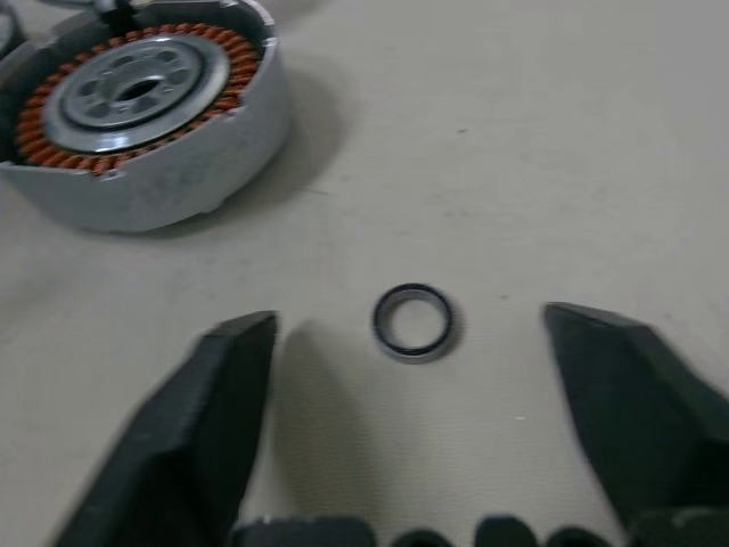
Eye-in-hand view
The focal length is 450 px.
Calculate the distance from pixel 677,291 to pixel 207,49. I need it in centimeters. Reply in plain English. In the real scene, pixel 677,291 and pixel 207,49 are separated by 15.8 centimeters, point to point.
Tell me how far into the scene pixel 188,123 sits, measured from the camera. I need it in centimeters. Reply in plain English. Along the camera's viewing axis, pixel 188,123 is 13.3 centimeters out.
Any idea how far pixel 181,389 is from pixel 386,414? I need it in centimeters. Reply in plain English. In the real scene, pixel 181,389 and pixel 386,414 are separated by 5.2 centimeters, point to point.
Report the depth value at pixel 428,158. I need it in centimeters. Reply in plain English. The range from the camera to pixel 428,158 is 14.9 centimeters.
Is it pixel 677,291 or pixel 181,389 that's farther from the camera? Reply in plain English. Ranking pixel 677,291 and pixel 181,389 by depth, the farther comes out as pixel 677,291.
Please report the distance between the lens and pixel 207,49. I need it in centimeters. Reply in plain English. Pixel 207,49 lies at roughly 15.0 centimeters from the camera.
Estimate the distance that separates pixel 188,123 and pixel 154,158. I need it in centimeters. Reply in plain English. The real-world distance between pixel 188,123 and pixel 154,158 is approximately 2.0 centimeters.
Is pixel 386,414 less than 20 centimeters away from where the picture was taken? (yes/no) yes
